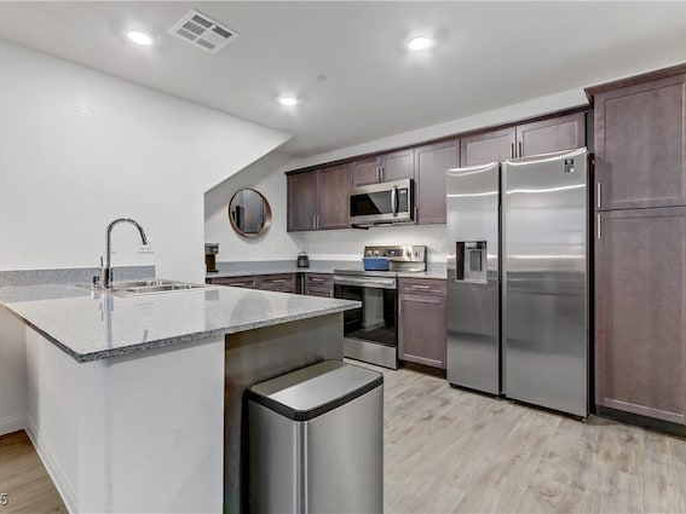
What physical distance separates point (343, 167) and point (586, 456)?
3438mm

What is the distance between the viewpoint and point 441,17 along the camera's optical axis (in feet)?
7.10

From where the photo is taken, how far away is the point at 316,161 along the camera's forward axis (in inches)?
202

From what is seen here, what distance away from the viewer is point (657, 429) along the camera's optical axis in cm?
249

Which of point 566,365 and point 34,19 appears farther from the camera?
point 566,365

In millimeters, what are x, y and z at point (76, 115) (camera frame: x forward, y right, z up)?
(2636, -1887, 1002)

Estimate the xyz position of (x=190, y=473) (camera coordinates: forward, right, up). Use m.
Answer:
(1.14, -0.46, -0.66)

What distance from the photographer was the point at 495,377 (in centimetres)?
298

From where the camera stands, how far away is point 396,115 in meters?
3.70

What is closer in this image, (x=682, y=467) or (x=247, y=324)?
(x=247, y=324)

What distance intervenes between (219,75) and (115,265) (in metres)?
1.63

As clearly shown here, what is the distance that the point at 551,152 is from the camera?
9.46 ft

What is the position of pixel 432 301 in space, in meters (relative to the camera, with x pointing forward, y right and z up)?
(3.48, 0.80, -0.40)

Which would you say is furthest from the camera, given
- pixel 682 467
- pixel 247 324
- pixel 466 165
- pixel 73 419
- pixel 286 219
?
pixel 286 219

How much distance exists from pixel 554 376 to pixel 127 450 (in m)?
2.68

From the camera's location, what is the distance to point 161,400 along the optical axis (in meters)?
1.08

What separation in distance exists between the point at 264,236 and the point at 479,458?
3.48m

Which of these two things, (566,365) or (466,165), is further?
(466,165)

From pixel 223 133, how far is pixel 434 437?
10.0 ft

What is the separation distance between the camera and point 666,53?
2.62m

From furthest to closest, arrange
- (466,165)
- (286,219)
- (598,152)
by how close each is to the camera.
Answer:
(286,219) → (466,165) → (598,152)

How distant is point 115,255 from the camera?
284 centimetres

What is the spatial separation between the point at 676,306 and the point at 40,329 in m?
3.18
